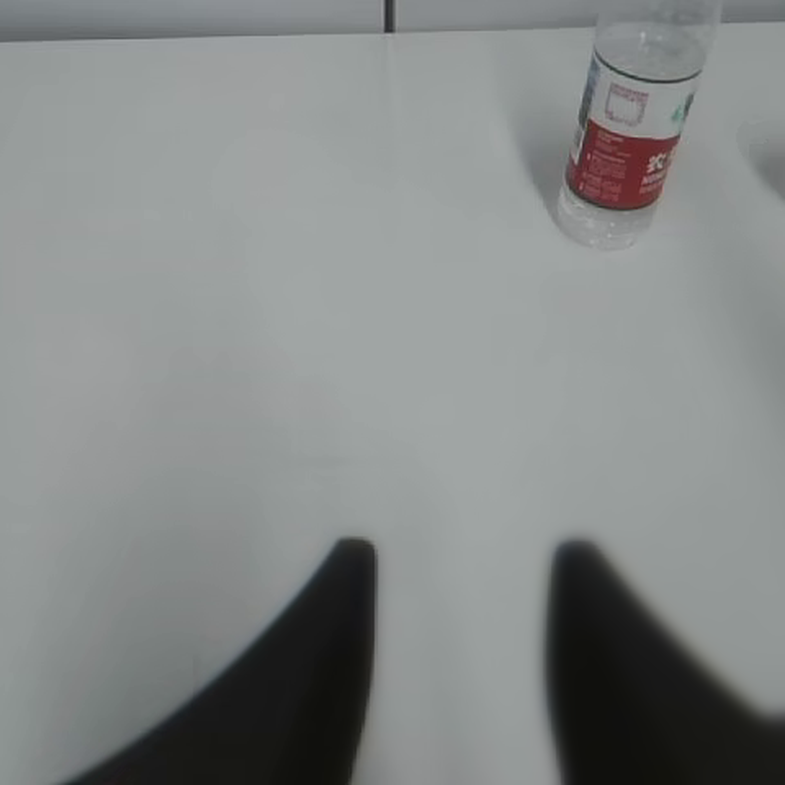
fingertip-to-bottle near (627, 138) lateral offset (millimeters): right: 90
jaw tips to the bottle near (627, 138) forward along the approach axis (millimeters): 357
